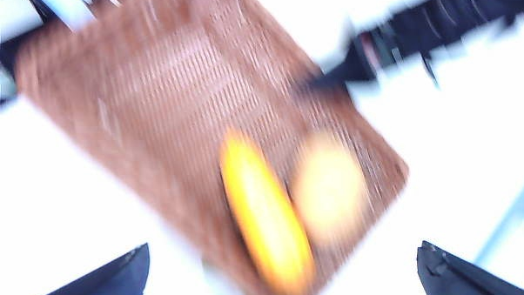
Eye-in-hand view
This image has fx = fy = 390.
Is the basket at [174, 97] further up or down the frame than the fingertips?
Up
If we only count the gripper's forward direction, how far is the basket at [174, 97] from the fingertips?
Approximately 27.0 centimetres
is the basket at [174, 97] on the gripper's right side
No
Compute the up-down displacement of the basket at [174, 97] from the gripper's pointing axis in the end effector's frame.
Up by 0.8 centimetres
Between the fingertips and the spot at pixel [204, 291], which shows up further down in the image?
The spot at pixel [204, 291]
